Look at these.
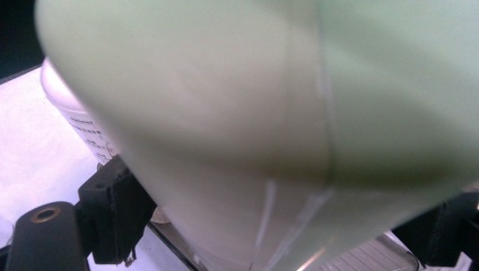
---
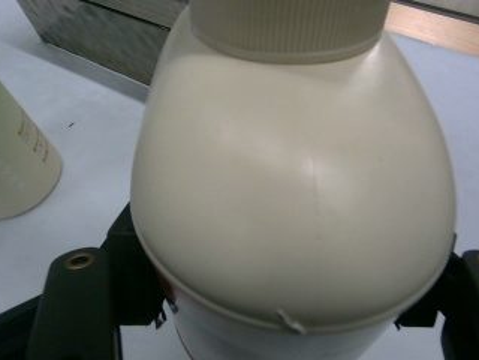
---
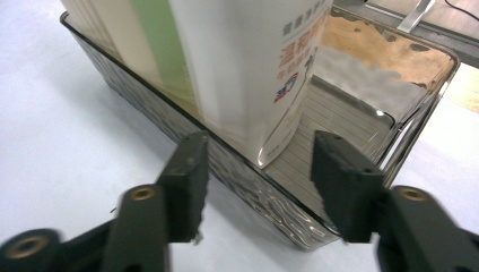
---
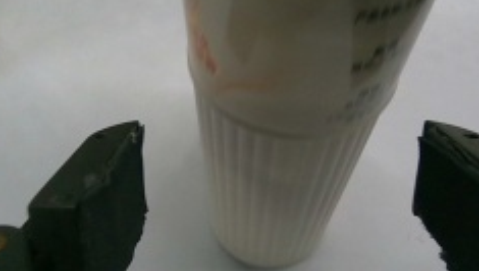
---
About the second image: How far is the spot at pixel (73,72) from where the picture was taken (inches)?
13.1 inches
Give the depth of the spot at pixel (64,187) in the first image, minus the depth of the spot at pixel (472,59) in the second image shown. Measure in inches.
-3.2 inches
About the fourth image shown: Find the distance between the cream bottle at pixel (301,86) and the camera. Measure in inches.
3.9 inches
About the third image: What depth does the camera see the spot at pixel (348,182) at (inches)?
2.9 inches
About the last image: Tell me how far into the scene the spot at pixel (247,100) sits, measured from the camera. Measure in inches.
4.2 inches
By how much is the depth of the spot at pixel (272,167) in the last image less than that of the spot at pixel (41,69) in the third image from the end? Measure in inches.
8.1 inches
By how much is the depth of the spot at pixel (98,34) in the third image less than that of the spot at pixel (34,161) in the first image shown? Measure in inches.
3.6 inches
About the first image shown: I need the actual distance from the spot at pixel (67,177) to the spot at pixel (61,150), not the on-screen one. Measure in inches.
1.5 inches
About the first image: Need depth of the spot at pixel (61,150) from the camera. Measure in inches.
11.0 inches
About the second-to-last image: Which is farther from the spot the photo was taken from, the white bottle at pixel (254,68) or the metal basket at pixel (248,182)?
The metal basket
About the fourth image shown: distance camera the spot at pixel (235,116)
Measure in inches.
4.5 inches
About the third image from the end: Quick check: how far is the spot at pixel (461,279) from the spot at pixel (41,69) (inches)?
15.4 inches
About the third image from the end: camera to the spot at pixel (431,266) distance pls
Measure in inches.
2.6 inches
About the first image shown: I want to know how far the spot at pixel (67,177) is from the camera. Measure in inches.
10.3 inches
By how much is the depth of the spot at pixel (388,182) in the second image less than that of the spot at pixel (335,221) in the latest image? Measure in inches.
5.9 inches
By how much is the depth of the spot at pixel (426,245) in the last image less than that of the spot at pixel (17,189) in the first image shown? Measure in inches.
1.8 inches
